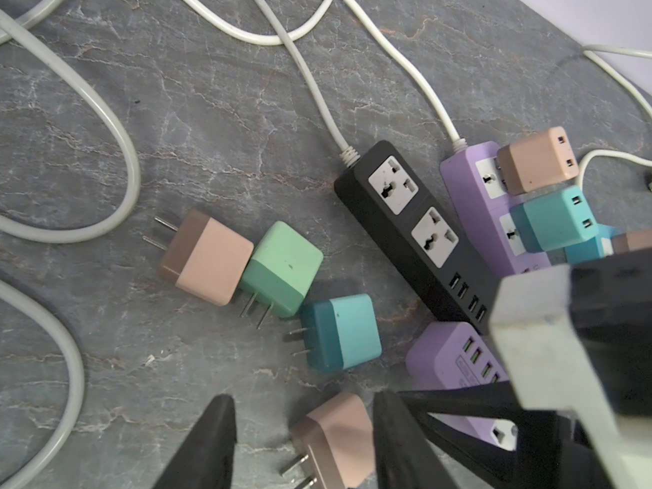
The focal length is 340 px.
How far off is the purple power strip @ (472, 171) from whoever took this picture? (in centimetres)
30.4 centimetres
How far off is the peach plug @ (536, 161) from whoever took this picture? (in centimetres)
28.4 centimetres
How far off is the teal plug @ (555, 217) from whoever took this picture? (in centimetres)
28.2 centimetres
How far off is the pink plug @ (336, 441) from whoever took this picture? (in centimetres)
20.8 centimetres
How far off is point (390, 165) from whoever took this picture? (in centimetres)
27.0 centimetres
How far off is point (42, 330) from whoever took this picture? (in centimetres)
17.5 centimetres
